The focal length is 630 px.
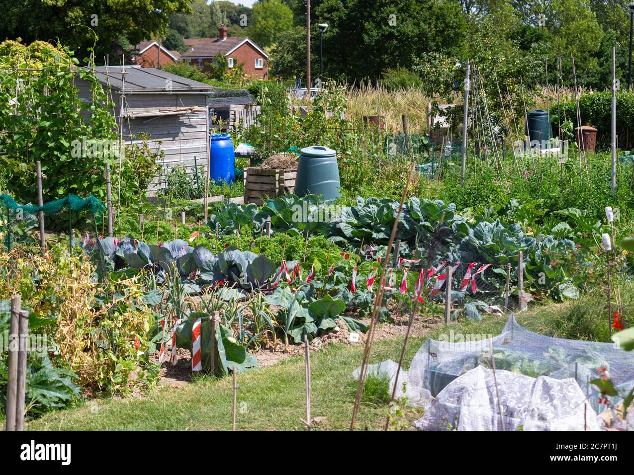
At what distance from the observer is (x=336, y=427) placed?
3603 millimetres

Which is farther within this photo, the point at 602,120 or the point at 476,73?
the point at 602,120

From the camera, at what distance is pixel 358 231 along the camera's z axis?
24.4ft

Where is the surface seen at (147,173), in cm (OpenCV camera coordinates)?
(-297, -113, 1103)

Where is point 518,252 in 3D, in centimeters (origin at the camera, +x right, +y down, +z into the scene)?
(197, 14, 612)

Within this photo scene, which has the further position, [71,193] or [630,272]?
[71,193]

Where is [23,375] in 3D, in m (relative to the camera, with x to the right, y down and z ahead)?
(-1.25, 0.59, 2.68)

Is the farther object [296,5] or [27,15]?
[296,5]

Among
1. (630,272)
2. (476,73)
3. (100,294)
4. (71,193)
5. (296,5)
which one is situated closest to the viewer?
(100,294)

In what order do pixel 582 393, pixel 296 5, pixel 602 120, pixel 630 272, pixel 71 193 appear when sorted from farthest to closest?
pixel 296 5 > pixel 602 120 > pixel 71 193 > pixel 630 272 > pixel 582 393

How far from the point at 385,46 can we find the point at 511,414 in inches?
1240

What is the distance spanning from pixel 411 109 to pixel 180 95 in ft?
30.4

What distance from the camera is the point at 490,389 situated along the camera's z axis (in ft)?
11.6

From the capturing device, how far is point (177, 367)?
4862 millimetres

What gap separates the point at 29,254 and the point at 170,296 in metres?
1.38

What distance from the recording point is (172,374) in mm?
4757

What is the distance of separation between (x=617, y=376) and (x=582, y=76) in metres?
31.3

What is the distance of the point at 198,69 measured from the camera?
37.8 m

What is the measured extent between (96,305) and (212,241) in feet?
7.49

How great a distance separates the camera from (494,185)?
9.25 meters

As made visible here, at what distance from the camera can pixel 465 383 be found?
140 inches

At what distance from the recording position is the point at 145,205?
8.69 m
